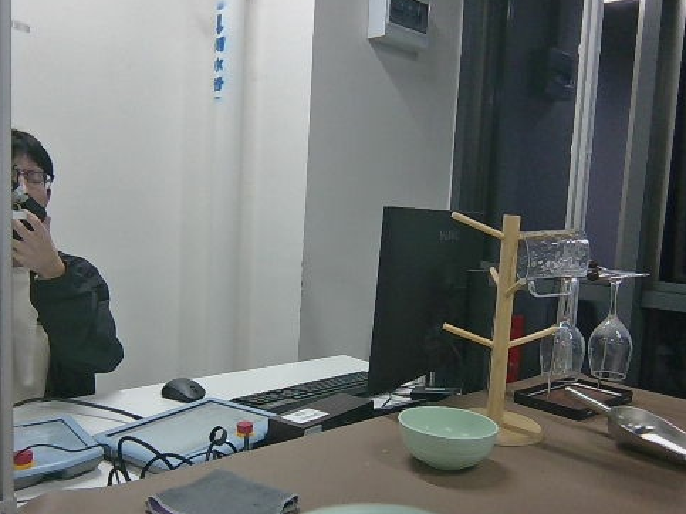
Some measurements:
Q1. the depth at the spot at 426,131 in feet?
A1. about 10.0 feet

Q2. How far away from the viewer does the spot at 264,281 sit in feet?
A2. about 8.9 feet

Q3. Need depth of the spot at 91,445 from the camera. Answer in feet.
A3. about 3.5 feet

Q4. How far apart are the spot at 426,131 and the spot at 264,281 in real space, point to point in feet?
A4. about 3.4 feet

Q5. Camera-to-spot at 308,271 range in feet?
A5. about 8.6 feet

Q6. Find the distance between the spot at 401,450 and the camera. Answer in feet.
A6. about 3.1 feet

